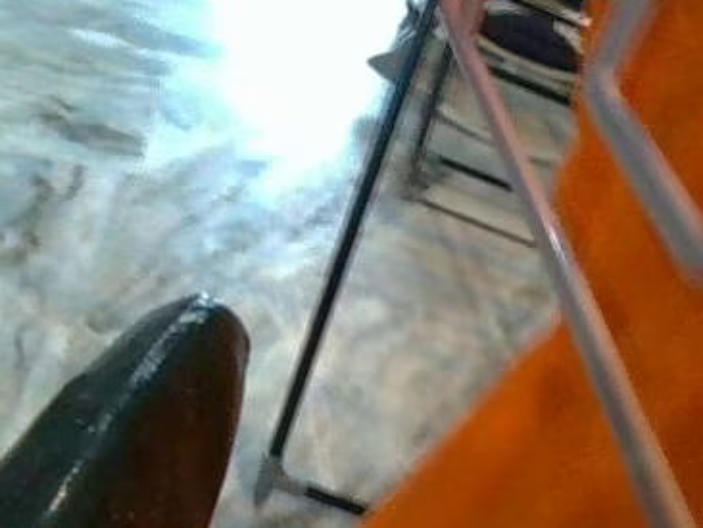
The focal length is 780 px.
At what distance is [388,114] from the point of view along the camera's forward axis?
29.19 inches

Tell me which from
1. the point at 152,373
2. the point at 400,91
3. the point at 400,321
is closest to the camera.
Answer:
the point at 152,373

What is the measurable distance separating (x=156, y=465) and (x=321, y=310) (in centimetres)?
72.3

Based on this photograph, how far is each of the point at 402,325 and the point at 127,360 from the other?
1073 mm

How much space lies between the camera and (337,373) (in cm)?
105.4

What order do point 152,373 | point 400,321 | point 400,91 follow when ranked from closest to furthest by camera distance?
point 152,373 → point 400,91 → point 400,321

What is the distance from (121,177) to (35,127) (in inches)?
6.47

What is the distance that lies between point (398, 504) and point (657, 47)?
0.829 feet

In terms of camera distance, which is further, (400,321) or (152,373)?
(400,321)

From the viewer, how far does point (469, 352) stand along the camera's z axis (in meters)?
1.138

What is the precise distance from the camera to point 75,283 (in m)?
1.063

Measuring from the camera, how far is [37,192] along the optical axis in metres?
1.172

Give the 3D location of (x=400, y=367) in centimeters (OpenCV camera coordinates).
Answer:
(6.9, 14.5, 108.4)

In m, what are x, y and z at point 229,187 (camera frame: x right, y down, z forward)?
(-0.191, -0.120, 1.289)

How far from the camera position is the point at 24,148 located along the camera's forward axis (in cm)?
123.7

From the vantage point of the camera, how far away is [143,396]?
0.075 metres

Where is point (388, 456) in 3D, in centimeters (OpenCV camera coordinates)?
(4.7, 24.1, 96.9)

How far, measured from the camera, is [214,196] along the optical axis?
1.260m

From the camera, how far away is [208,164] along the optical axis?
51.91 inches

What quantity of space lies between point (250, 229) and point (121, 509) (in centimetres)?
116.7

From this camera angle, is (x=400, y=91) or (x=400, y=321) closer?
(x=400, y=91)
